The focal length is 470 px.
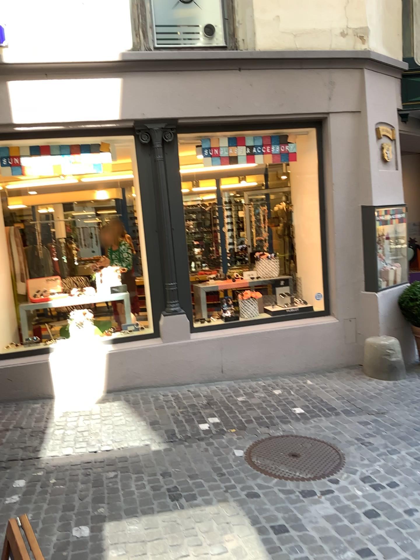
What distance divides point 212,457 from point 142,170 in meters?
2.89

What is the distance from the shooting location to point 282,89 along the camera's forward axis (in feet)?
16.3

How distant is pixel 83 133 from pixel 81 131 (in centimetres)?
5

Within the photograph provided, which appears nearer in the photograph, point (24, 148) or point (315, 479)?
point (315, 479)

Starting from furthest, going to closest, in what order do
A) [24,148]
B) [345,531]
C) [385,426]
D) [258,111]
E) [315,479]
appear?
1. [258,111]
2. [24,148]
3. [385,426]
4. [315,479]
5. [345,531]

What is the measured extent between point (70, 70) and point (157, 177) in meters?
1.28

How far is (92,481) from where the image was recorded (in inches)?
124

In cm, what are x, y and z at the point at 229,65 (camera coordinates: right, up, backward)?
(19, 218, -479)

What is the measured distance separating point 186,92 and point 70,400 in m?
3.32

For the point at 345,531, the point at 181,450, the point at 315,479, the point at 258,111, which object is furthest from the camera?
the point at 258,111

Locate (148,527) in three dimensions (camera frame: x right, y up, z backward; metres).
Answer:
(-0.35, -1.39, -2.61)

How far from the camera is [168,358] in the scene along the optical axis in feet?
16.4

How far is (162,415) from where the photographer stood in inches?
168

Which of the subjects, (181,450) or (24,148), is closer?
(181,450)

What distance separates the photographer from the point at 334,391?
473 centimetres

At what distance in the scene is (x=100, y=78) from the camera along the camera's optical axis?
14.8ft

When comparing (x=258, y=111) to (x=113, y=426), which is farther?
(x=258, y=111)

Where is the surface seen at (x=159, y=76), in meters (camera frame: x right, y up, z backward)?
(-0.51, 2.01, -4.64)

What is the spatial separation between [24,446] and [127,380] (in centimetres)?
139

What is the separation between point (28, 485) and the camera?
3123 millimetres

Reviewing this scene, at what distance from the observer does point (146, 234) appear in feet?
16.2

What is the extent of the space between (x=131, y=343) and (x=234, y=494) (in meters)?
2.32

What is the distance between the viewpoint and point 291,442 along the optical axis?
366 cm
